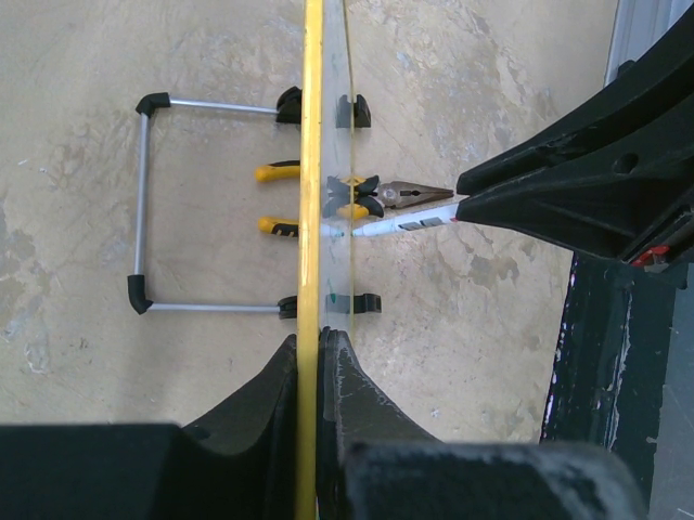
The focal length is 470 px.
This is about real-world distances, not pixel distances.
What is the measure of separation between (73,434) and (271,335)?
0.304 meters

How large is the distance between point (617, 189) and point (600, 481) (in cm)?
19.0

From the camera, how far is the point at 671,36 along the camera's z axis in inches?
6.78

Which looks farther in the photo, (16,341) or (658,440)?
(658,440)

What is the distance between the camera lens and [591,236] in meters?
0.220

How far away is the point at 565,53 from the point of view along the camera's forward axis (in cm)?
46.3

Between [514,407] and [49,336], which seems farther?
[514,407]

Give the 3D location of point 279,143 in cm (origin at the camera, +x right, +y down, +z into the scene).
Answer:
(-5.2, -9.0, 36.0)

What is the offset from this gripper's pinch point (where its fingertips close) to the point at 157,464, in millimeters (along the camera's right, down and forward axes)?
(-4, -11, -116)

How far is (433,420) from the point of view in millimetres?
355

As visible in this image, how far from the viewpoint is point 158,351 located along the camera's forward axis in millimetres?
309

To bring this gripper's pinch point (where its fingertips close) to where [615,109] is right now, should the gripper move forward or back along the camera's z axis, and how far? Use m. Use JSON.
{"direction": "forward", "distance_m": 0.041}

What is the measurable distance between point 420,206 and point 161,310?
0.696 ft

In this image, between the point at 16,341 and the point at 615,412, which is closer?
the point at 16,341

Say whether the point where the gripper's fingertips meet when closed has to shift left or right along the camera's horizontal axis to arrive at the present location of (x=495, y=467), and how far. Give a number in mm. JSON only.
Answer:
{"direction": "right", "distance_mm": 20}

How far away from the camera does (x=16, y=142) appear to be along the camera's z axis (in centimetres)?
30.7

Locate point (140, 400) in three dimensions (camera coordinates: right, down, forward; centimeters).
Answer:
(-13.5, 9.2, 30.1)

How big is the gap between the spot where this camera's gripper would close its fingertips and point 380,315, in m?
0.213

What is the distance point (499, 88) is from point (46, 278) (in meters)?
0.400

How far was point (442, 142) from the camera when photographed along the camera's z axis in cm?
40.3

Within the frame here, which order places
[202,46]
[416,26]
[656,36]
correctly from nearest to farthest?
1. [202,46]
2. [416,26]
3. [656,36]

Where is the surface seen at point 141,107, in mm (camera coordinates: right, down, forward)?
(-147, -109, 331)

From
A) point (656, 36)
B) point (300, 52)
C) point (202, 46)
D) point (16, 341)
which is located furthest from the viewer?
point (656, 36)

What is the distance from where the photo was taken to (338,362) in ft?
0.370

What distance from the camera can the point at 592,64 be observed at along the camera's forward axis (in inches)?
18.52

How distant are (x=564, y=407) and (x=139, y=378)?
0.332 metres

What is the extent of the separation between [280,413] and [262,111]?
311mm
